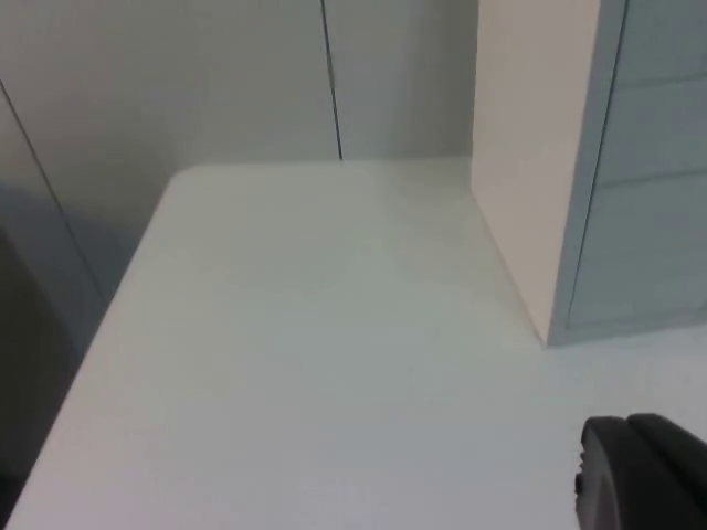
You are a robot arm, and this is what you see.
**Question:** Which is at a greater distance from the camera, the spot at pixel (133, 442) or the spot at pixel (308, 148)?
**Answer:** the spot at pixel (308, 148)

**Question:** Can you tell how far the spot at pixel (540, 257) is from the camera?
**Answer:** about 22.3 inches

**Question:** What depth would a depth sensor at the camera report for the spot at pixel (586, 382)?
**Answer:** about 22.0 inches

